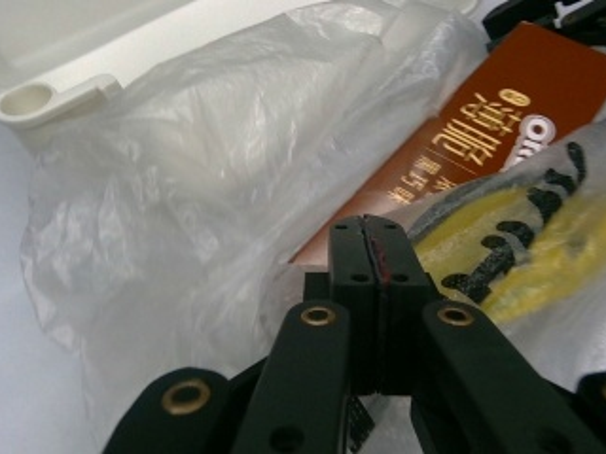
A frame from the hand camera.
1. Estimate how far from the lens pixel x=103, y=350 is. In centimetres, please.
Its depth is about 16.3 centimetres.
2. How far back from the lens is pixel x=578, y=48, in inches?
I'd estimate 7.1 inches.
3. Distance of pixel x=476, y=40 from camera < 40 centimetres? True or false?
true
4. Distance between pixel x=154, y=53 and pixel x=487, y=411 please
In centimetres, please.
The distance is about 29.3 centimetres.
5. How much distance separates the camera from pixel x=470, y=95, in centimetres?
Close to 17.2 centimetres.
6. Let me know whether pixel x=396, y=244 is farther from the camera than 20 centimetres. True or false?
false
